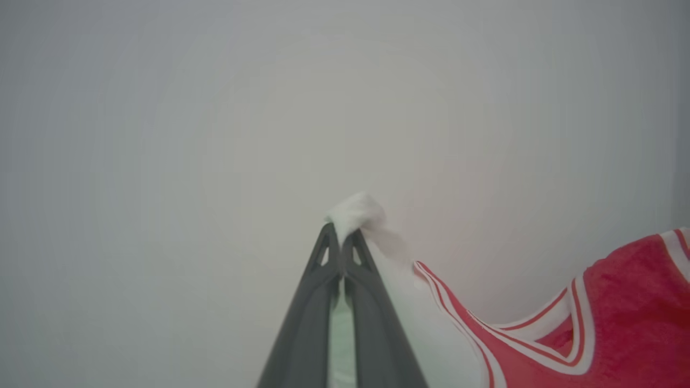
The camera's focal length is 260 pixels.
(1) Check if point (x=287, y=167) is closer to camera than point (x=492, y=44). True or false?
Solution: True
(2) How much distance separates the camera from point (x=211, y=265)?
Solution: Roughly 0.261 m from the viewpoint.
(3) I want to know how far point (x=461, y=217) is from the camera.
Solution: About 0.356 m from the camera.
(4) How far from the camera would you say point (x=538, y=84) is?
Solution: About 0.344 m from the camera.
